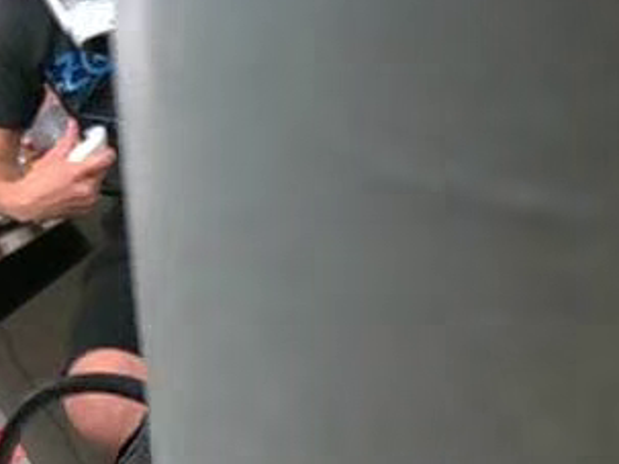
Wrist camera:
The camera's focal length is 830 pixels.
Depth of the point at (225, 195) from the viewer?
a: 0.070 m
b: 0.049 m

b

Depth of the point at (560, 203) from the viewer?
a: 0.021 m
b: 0.042 m

b

Depth of the person @ (52, 48) from the viewer?
a: 1.078 m
b: 2.199 m

a

Depth of the point at (607, 332) from the viewer?
a: 0.044 m
b: 0.016 m
c: 0.026 m

a

Depth of the point at (425, 460) from the viewer?
a: 0.010 m
b: 0.047 m
c: 0.022 m

b

Depth of the point at (611, 283) from the viewer?
a: 0.128 m
b: 0.074 m
c: 0.043 m

c

Tell me the distance from the viewpoint to the point at (246, 285).
a: 0.097 m
b: 0.025 m
c: 0.049 m
d: 0.190 m

c

The point at (607, 332) and the person @ (52, 48): distance?
a: 1.117 m
b: 0.607 m

a

